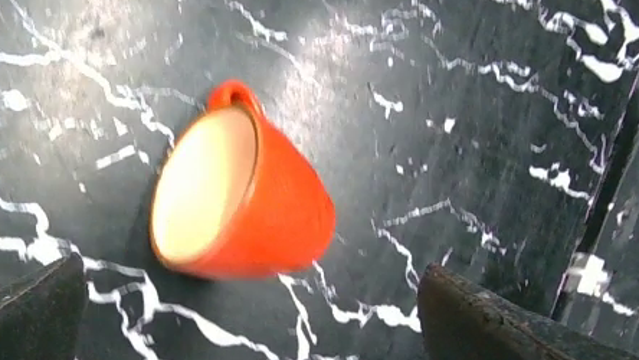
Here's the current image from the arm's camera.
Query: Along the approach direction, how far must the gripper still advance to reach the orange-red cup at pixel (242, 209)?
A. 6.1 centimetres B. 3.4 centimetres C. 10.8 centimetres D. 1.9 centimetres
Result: B. 3.4 centimetres
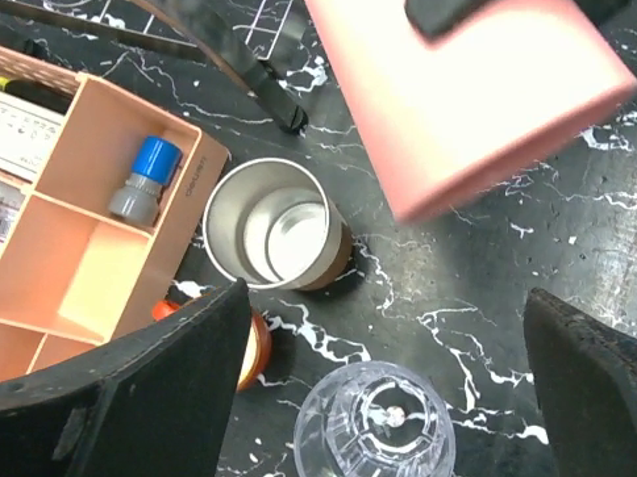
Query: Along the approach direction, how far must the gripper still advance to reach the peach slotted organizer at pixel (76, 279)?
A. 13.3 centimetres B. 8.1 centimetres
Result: A. 13.3 centimetres
